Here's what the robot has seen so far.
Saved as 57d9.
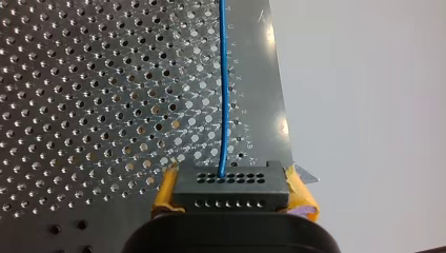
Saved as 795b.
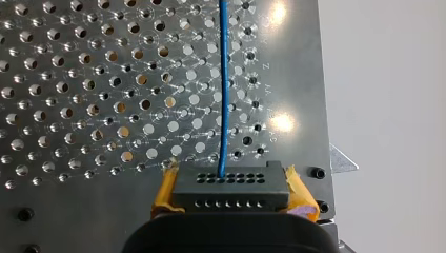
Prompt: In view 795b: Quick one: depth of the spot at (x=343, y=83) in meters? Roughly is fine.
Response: 0.29 m

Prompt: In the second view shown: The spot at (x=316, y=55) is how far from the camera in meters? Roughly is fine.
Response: 0.27 m

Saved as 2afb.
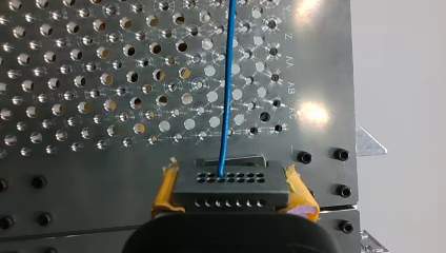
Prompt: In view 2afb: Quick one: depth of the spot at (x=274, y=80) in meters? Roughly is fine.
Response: 0.25 m

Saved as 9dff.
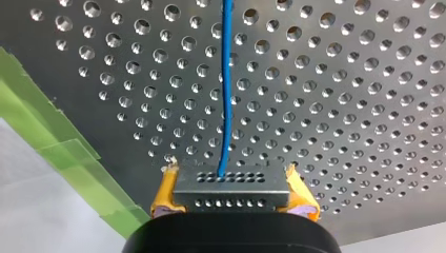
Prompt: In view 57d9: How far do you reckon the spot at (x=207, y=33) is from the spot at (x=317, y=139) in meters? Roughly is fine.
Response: 0.19 m

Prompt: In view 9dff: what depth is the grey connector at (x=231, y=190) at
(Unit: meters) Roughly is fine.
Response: 0.11 m

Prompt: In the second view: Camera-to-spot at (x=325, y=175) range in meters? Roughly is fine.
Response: 0.28 m

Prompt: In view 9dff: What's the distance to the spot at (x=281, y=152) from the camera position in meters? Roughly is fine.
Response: 0.26 m

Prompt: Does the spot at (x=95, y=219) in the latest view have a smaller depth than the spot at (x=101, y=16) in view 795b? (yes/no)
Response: No

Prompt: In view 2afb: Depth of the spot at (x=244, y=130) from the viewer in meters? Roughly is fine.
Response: 0.25 m

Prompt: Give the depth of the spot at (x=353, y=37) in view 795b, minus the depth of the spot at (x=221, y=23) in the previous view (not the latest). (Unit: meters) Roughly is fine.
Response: 0.05 m

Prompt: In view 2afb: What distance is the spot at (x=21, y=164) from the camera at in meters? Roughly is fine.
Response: 0.25 m

